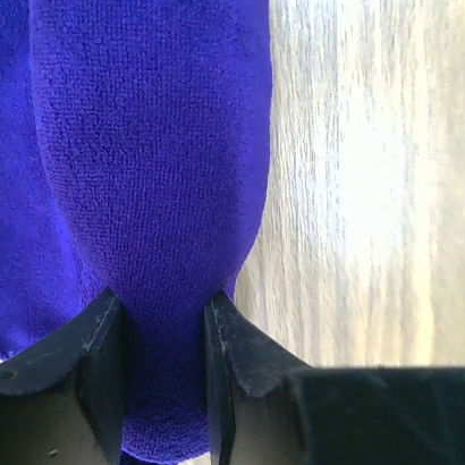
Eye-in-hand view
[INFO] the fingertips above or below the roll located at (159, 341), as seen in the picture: Above.
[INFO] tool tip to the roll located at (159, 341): 3.4 cm.
